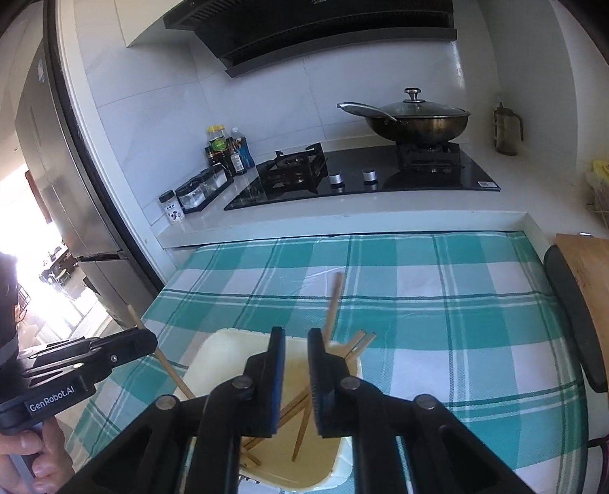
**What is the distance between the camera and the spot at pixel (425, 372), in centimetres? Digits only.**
26.0

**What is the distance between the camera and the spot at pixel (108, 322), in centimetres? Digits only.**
200.1

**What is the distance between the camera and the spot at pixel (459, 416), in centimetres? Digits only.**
19.5

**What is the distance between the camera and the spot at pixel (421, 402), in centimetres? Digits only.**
6.2

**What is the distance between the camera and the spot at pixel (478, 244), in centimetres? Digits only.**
40.5

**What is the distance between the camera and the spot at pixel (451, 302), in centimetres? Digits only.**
33.2

